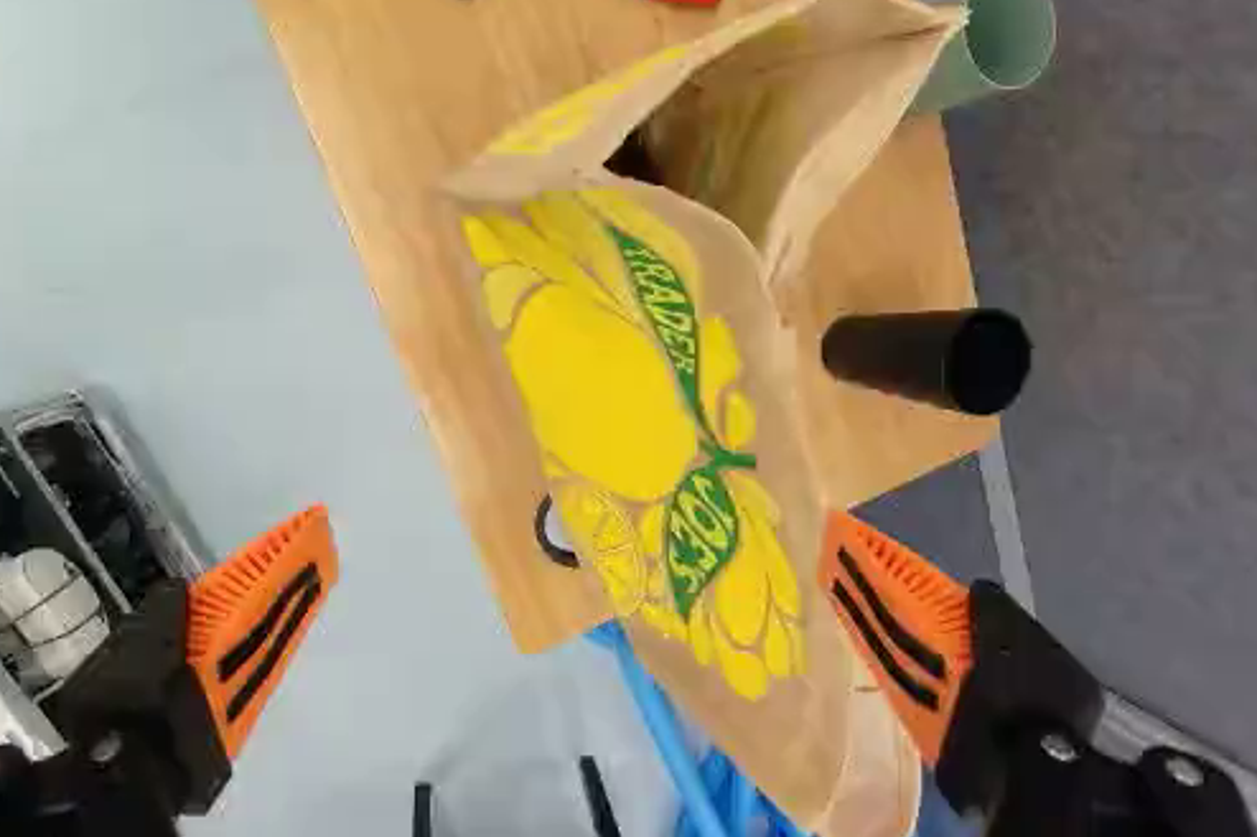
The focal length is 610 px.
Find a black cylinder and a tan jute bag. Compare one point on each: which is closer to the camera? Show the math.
Black cylinder: pixel (968, 370), depth ≈ 53.7 cm
Tan jute bag: pixel (629, 311), depth ≈ 38.6 cm
Depths: 38.6 < 53.7
Closer to the camera: tan jute bag
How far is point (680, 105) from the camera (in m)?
0.480
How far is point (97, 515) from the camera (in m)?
1.018
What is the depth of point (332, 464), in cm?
121.3
